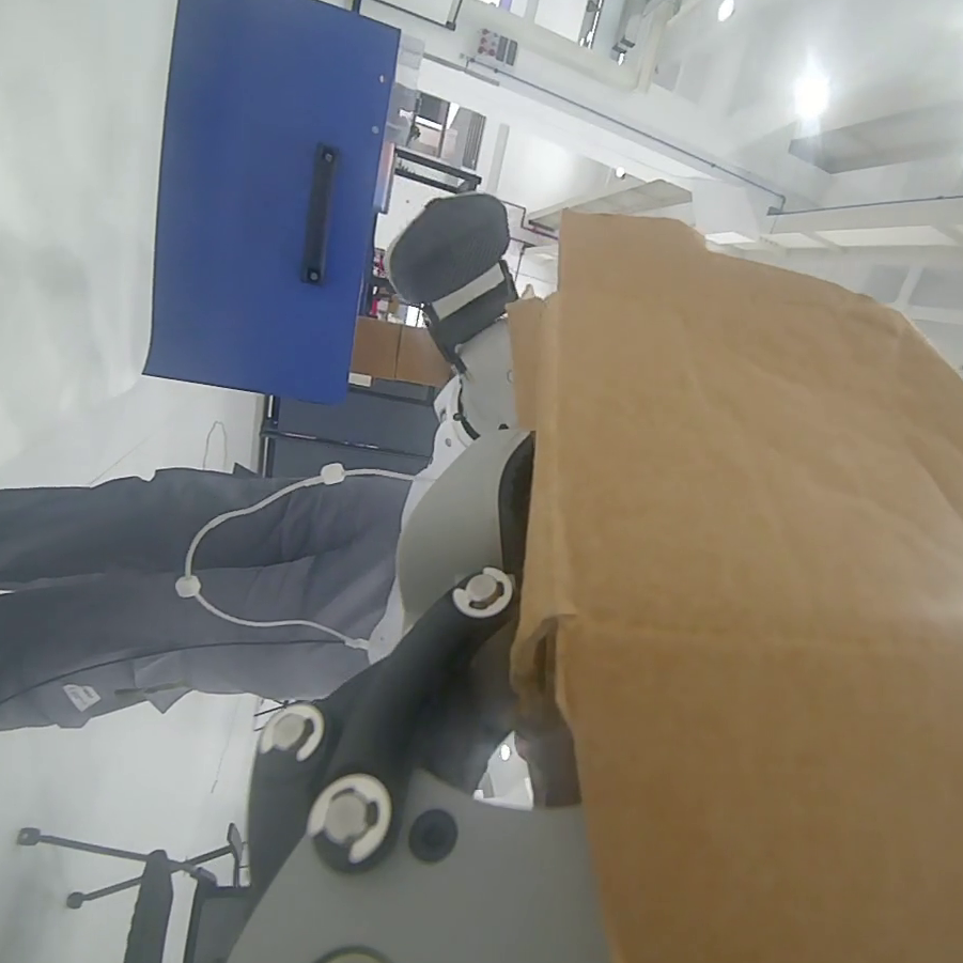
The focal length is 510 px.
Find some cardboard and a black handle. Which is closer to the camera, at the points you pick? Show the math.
Cardboard: pixel (855, 676), depth ~ 6.1 cm
Black handle: pixel (324, 162), depth ~ 51.1 cm
Depths: 6.1 < 51.1
Closer to the camera: cardboard
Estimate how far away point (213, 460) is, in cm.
313.5
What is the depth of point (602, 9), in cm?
539.7
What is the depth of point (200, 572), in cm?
82.6
